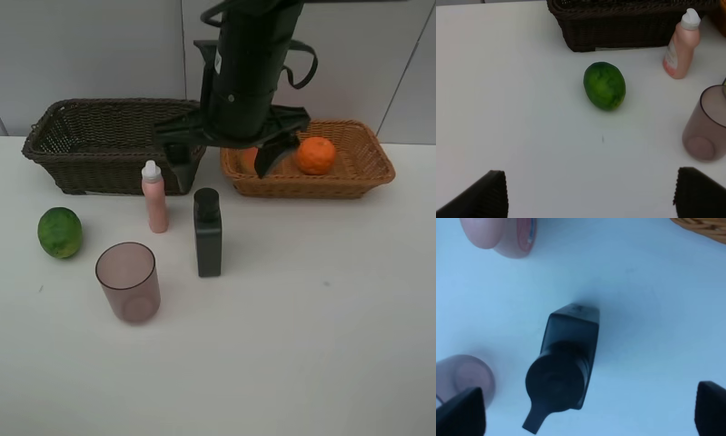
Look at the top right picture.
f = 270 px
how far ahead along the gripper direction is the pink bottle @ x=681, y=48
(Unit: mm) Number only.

341

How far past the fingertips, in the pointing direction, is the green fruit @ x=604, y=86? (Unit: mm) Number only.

299

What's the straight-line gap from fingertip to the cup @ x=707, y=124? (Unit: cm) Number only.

25.7

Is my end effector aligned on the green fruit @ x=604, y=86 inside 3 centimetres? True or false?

False

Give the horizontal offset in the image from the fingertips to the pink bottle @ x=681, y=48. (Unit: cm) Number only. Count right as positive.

15.5

